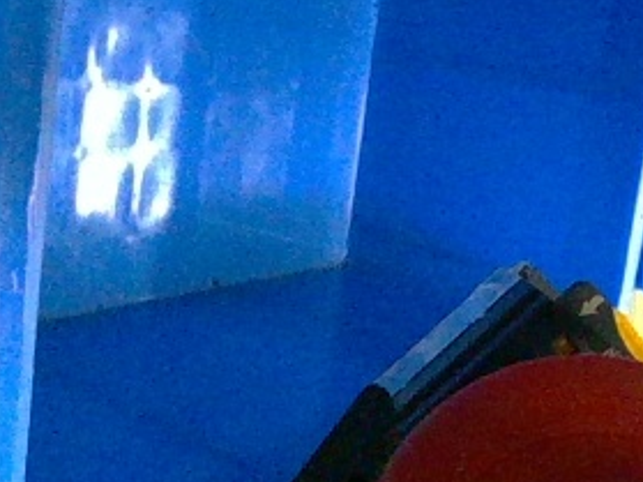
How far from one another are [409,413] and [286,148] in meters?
0.38

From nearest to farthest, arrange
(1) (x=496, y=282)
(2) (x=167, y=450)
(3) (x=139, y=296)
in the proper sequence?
(1) (x=496, y=282)
(2) (x=167, y=450)
(3) (x=139, y=296)

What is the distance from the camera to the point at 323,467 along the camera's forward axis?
0.270 ft

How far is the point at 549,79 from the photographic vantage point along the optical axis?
449 mm

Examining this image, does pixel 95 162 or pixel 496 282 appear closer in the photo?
pixel 496 282

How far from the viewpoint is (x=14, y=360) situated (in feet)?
0.54

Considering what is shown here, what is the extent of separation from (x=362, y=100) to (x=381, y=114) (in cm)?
1.3

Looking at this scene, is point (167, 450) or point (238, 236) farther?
point (238, 236)

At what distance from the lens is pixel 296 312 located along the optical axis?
1.429 ft

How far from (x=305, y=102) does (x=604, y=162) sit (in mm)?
152

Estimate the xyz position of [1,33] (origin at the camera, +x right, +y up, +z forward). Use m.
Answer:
(-0.048, 0.032, 0.148)

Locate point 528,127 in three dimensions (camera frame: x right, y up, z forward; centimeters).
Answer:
(10.5, 5.7, 45.7)

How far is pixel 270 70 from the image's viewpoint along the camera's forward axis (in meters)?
0.45

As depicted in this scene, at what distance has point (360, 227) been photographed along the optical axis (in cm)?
52.0

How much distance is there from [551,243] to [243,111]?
0.540 feet

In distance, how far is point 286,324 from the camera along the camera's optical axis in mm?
422

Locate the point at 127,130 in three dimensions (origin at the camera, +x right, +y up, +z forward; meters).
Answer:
(-0.077, 0.045, 0.388)

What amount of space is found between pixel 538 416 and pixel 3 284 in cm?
10.9

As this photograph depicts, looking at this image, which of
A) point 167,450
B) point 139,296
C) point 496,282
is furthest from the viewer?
point 139,296

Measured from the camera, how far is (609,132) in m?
0.43

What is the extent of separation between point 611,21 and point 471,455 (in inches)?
15.53

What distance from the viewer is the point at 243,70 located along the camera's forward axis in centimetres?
43.2
